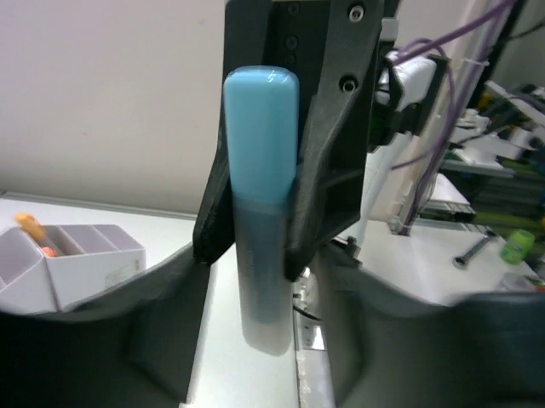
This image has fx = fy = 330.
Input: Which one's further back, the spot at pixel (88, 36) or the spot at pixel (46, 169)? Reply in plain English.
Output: Farther: the spot at pixel (46, 169)
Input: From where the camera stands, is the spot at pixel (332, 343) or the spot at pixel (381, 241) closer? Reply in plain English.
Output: The spot at pixel (332, 343), by the look of it.
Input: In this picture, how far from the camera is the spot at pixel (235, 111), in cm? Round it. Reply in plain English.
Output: It's 10 cm away.
